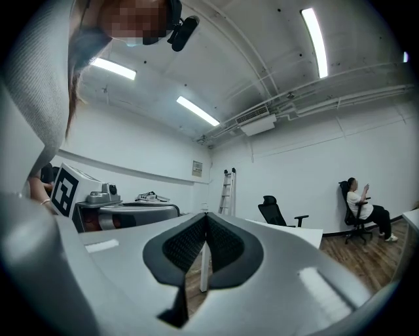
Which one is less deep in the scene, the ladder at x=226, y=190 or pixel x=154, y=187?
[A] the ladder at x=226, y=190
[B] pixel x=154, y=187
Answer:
[B] pixel x=154, y=187
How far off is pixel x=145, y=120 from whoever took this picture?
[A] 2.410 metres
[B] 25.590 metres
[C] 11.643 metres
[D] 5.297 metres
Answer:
[A] 2.410 metres
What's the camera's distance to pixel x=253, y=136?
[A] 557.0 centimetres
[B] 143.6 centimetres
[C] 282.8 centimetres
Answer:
[C] 282.8 centimetres
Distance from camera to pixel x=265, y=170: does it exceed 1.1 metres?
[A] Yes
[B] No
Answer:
[A] Yes
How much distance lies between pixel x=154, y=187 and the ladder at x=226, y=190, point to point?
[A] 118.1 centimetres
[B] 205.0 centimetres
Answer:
[B] 205.0 centimetres
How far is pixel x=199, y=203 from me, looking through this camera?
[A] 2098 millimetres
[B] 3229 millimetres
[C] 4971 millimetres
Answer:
[B] 3229 millimetres
